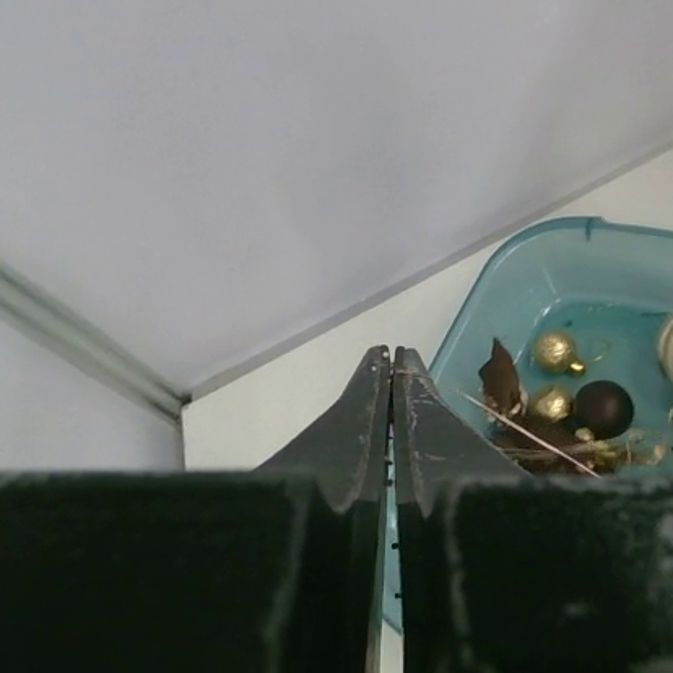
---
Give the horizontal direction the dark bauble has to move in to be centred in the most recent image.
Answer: left
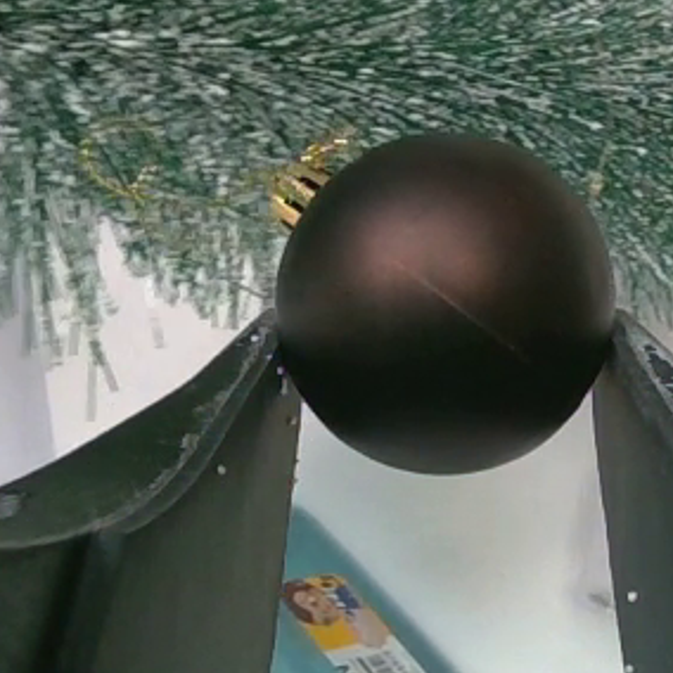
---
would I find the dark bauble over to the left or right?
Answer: right
